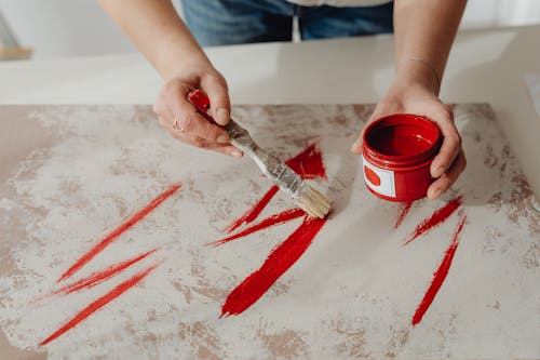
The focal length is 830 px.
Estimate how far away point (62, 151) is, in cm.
95.9
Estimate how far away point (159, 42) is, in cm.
91.1
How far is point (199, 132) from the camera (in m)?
0.83
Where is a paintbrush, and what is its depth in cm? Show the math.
Location: (269, 163)
Endpoints: (189, 93), (327, 214)
Size in the image = √((327 − 189)² + (214 − 93)²) = 184 px
Physical size ≈ 18.7 cm
Depth = focal length × physical size / size in the image = 830 × 18.7 / 184 = 84.4 cm
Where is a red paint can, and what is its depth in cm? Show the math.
Location: (400, 156)
Endpoints: (388, 199), (410, 114)
Size in the image = √((410 − 388)² + (199 − 114)²) = 88 px
Physical size ≈ 8.4 cm
Depth = focal length × physical size / size in the image = 830 × 8.4 / 88 = 79.2 cm
